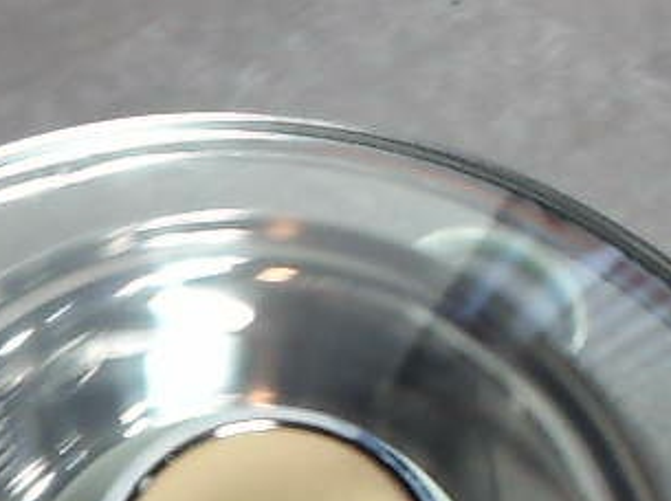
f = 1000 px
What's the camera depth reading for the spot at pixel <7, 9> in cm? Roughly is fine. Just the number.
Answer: 61
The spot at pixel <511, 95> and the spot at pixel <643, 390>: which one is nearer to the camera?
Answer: spot at pixel <643, 390>
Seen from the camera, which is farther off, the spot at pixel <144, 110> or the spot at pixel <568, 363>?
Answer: spot at pixel <144, 110>
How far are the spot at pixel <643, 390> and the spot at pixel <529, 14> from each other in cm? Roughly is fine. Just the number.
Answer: 48
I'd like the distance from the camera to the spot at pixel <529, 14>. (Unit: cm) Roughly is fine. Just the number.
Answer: 66
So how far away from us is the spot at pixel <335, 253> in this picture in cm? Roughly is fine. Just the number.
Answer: 23
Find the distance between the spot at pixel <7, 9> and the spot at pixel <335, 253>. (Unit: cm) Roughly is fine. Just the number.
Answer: 45
